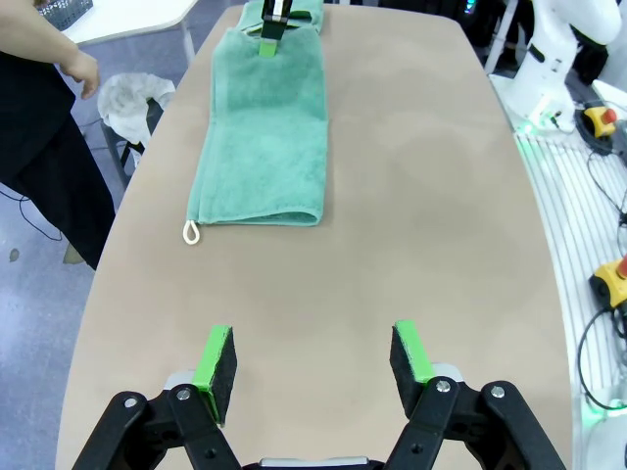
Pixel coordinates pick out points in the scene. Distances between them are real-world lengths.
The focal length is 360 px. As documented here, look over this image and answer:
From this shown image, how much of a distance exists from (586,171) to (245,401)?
0.888 m

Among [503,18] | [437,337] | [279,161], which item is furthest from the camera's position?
[503,18]

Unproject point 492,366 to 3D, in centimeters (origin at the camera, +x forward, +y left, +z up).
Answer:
(34.3, -20.0, -13.8)

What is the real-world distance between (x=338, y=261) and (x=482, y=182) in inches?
9.83

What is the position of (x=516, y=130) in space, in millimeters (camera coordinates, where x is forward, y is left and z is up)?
(726, -490, 266)

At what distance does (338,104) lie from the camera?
1.797 ft

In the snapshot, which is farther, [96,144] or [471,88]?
[96,144]

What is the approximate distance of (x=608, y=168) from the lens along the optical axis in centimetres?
69.3

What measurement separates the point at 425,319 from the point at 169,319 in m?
0.283

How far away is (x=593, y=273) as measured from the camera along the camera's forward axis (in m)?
0.549

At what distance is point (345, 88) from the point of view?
1.867 feet

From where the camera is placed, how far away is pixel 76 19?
2.829ft

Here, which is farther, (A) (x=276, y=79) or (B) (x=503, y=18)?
(B) (x=503, y=18)

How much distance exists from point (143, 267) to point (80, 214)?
1.850 feet

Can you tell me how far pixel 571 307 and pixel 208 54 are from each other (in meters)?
0.861

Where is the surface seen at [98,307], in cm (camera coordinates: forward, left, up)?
(37.5, 26.0, -8.1)

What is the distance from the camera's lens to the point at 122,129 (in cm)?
120.7

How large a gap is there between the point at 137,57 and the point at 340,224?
8.588 ft

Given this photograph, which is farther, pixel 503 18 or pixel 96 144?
pixel 96 144

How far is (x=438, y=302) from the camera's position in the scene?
38.2 centimetres

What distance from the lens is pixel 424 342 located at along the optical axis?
359mm

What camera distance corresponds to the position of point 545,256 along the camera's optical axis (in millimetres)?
410

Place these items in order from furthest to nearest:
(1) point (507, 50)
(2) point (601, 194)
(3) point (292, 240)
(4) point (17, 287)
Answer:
(1) point (507, 50)
(4) point (17, 287)
(2) point (601, 194)
(3) point (292, 240)
